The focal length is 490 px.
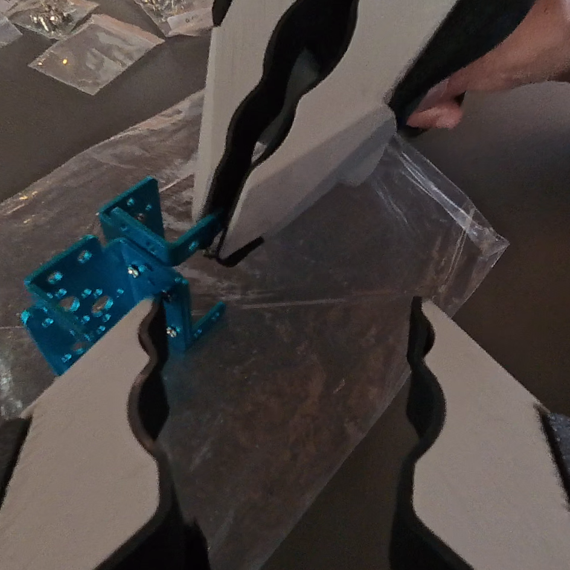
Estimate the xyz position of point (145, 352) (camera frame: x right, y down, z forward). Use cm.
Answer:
(-3.0, 1.5, 10.7)

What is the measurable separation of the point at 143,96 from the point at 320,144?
0.155 meters

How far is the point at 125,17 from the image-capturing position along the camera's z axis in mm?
298

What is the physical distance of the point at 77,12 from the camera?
0.290 meters

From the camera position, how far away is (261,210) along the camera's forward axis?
147 millimetres

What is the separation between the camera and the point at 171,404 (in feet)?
0.564

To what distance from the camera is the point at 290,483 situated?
0.161 m

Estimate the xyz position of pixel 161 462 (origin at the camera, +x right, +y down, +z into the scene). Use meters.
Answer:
(-0.020, 0.029, 0.077)

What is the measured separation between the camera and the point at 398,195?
0.246 meters

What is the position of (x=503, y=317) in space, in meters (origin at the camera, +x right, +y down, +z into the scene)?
(0.097, 0.016, 0.213)

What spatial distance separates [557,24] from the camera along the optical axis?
19.7 centimetres

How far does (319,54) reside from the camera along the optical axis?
0.173 metres

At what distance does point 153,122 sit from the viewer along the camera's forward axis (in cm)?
25.1
